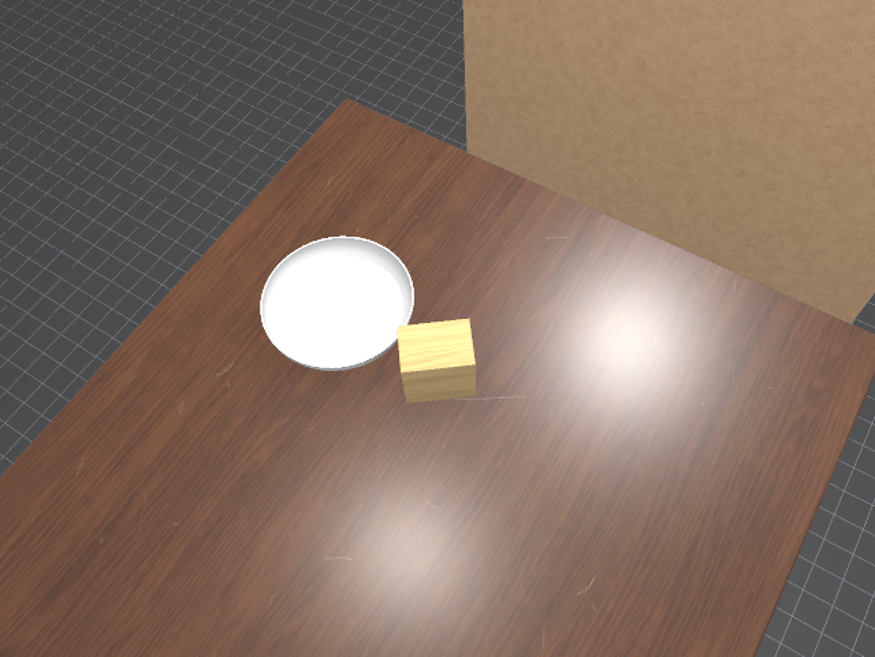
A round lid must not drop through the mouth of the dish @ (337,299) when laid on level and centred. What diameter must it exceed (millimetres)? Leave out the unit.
144
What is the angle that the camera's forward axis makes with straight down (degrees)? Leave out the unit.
30
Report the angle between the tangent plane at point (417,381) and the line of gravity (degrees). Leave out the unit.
0
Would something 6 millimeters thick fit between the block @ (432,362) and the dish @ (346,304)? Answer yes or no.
yes
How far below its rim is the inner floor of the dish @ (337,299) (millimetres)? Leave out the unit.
19
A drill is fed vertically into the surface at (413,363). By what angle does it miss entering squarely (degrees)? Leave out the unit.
1
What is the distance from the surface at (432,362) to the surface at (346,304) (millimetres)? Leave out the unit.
142
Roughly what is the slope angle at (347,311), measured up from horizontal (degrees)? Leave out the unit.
0
